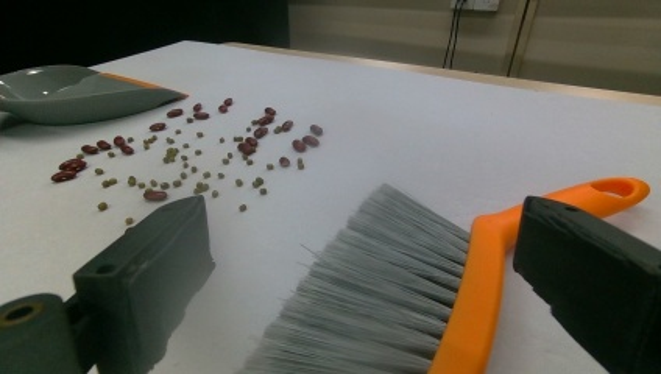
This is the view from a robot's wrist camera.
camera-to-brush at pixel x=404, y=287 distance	14.6 centimeters.
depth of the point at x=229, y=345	14.0 centimeters.
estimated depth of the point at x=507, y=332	13.9 centimeters.
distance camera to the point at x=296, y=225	19.8 centimeters.
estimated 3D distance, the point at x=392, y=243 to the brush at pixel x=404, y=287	3.6 centimeters.
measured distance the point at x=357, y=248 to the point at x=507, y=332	7.6 centimeters.
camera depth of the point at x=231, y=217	20.6 centimeters.
